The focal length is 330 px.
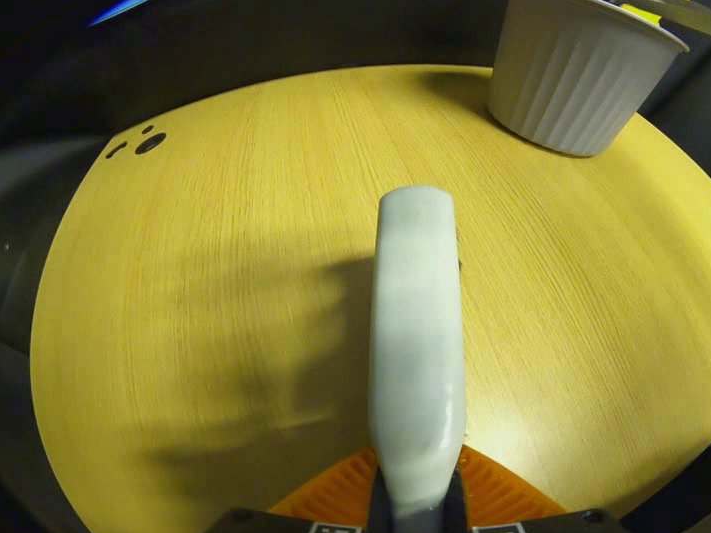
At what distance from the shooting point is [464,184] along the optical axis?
0.293 metres

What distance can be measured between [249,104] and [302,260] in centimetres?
34.8

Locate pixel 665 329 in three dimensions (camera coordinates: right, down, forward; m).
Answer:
(0.292, 0.059, 0.192)

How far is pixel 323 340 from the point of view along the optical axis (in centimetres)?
21.4

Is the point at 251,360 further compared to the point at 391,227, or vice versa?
the point at 251,360

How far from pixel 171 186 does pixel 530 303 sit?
0.392 m

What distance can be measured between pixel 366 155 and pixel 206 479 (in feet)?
1.170

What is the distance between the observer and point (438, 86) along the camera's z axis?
42.7 cm

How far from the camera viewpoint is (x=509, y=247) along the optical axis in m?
0.249

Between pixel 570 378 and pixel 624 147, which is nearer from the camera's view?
pixel 570 378

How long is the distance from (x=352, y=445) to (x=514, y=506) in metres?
0.124

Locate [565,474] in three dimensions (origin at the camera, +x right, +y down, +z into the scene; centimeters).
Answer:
(14.1, 16.5, 14.2)

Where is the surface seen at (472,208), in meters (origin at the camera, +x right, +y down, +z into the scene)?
(0.104, -0.062, 0.275)

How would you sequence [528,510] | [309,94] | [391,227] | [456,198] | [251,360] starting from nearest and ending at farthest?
[528,510], [391,227], [251,360], [456,198], [309,94]

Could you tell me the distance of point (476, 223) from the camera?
26.5 centimetres

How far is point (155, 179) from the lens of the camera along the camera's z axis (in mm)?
334

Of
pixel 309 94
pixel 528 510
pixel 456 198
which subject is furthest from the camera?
pixel 309 94

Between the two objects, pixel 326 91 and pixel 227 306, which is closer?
pixel 227 306

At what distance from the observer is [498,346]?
20.3cm

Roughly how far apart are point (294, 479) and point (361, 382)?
8.9cm

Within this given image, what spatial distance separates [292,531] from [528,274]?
0.252m

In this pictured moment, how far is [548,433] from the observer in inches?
6.40

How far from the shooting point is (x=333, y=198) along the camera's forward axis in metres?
0.286
